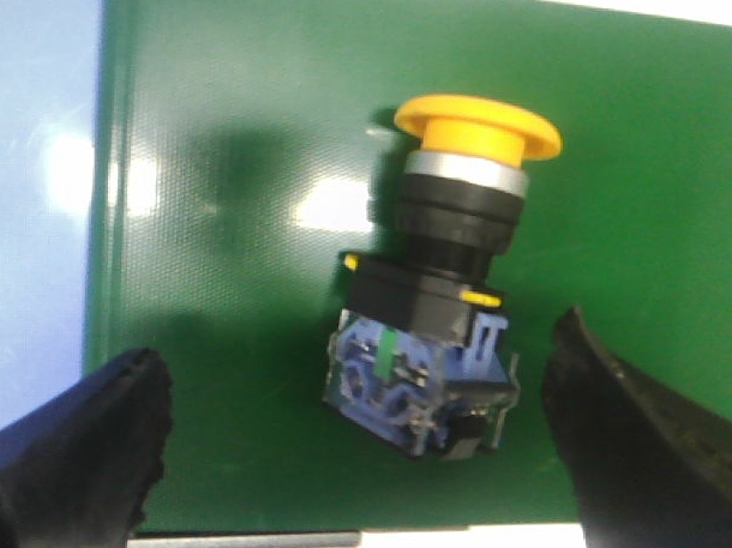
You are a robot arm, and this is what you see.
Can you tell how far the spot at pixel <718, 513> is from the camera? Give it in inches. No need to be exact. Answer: 3 in.
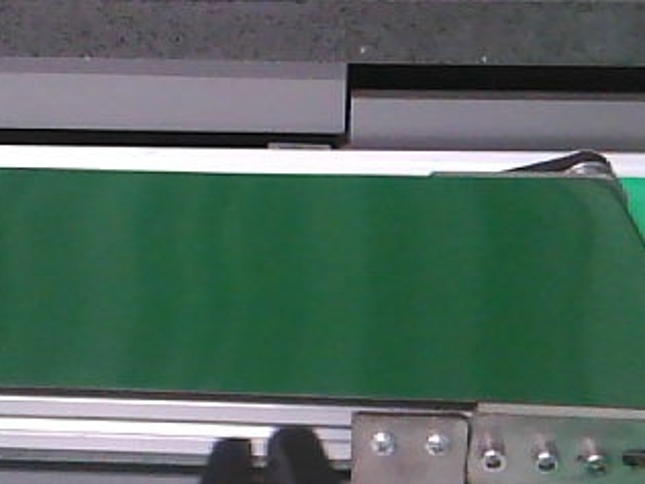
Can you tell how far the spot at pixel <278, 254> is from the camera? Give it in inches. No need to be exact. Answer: 15 in.
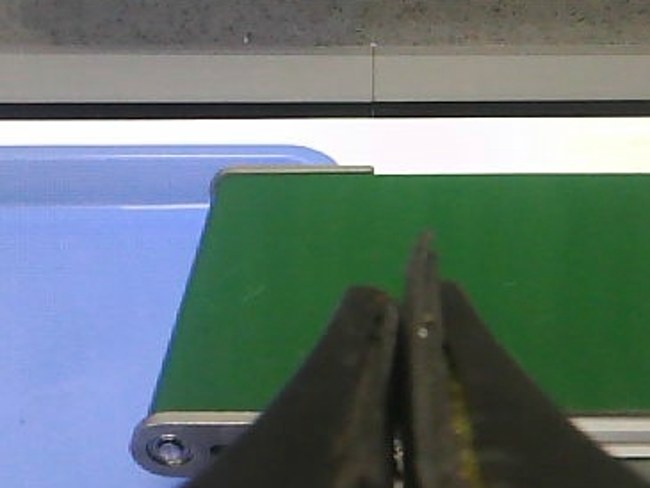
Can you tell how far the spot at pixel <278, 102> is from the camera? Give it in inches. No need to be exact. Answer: 24 in.
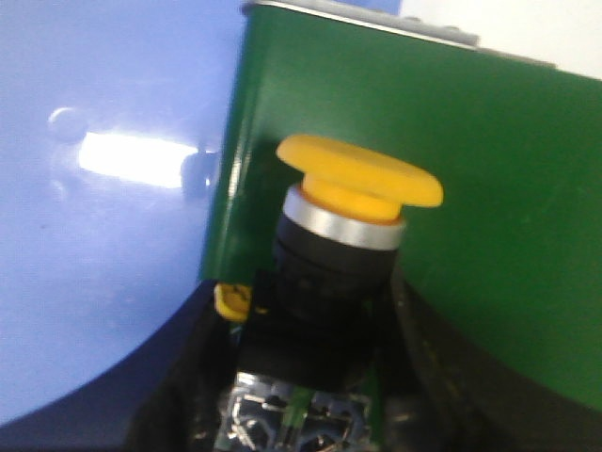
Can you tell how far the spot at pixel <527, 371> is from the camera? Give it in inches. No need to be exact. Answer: 7 in.
